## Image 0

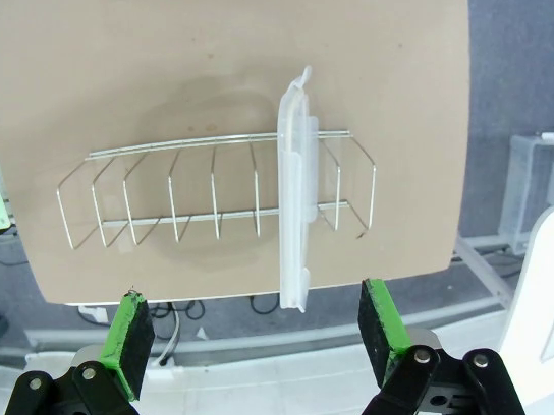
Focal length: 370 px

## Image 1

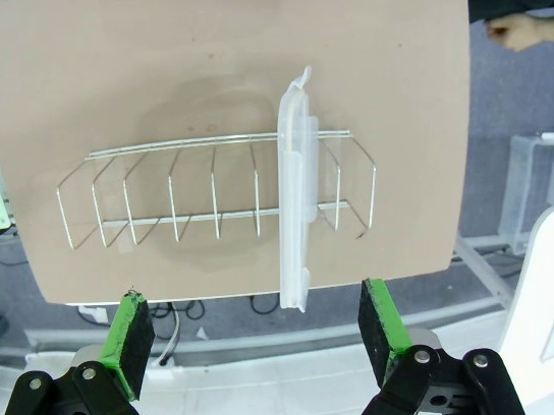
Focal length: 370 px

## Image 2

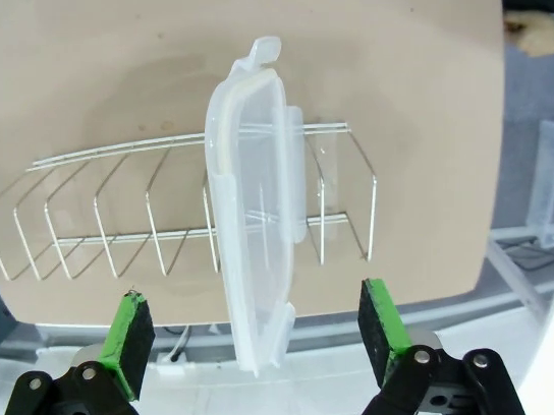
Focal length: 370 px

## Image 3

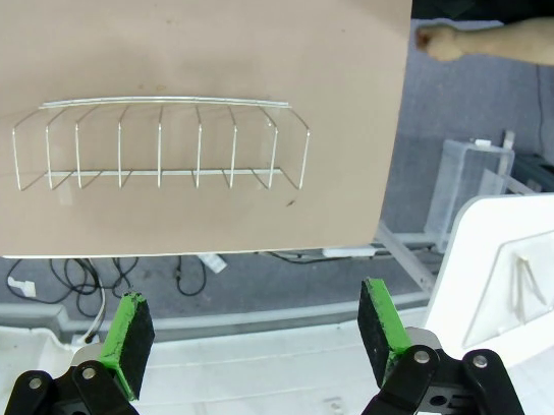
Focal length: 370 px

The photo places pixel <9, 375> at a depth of 1128 millimeters.
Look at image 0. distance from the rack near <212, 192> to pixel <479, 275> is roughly 763 millimeters
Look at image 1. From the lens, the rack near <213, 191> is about 412 millimeters away.
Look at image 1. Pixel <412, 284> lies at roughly 1619 millimeters from the camera.
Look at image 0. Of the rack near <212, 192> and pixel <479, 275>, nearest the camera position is the rack near <212, 192>.
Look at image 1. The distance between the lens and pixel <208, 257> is 453 millimeters.
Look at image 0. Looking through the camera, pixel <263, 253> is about 457 millimeters away.
